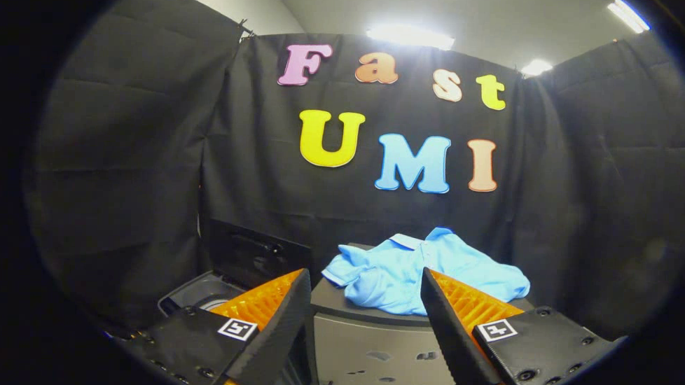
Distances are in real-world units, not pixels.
Point (231, 270) and point (366, 145) sit about eight hundred fifty-eight millimetres from each other.
The direct distance between point (309, 174) and point (211, 297) works out to seven hundred seventy-six millimetres.
Point (298, 122) has a depth from the camera of one thousand one hundred one millimetres.
